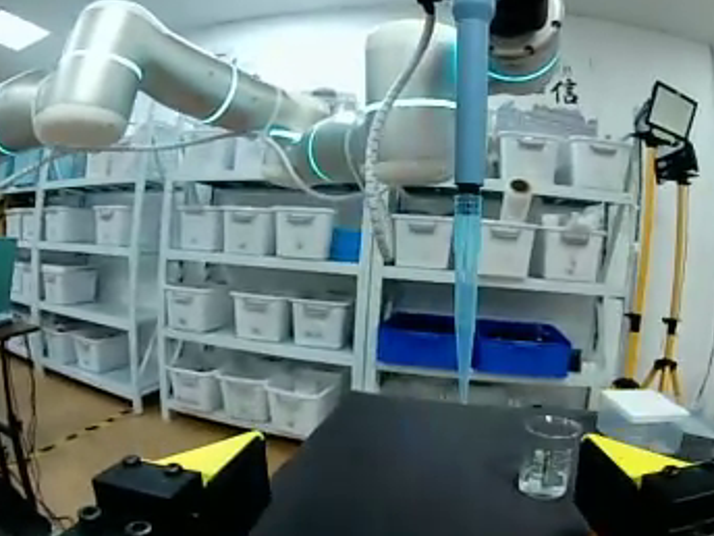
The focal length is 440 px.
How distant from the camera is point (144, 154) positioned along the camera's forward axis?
2.27 metres

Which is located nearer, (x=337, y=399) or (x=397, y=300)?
(x=337, y=399)

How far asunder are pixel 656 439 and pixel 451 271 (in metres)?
1.47

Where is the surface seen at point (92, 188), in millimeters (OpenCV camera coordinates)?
(-1971, -594, 2768)

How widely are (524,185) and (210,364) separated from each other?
77.60 inches

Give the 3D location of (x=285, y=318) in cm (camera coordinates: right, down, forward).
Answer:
(-35.8, 24.7, 214.6)

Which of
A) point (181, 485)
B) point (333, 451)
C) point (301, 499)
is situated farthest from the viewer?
point (333, 451)

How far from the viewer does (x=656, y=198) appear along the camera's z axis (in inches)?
79.63

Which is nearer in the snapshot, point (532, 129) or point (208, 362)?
point (532, 129)

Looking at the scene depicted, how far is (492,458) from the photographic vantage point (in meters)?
0.52

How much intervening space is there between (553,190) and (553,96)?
0.85 meters

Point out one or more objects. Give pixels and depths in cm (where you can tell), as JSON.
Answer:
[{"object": "beaker", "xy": [553, 451]}, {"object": "pipette", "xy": [463, 113], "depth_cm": 13.3}]

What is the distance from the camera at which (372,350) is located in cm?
193.6

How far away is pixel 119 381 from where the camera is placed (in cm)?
244.7

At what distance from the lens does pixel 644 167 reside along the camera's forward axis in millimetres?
1552

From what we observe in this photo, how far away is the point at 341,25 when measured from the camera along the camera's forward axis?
8.285 feet

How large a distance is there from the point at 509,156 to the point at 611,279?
87.2 centimetres

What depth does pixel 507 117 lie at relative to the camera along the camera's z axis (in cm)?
227.2
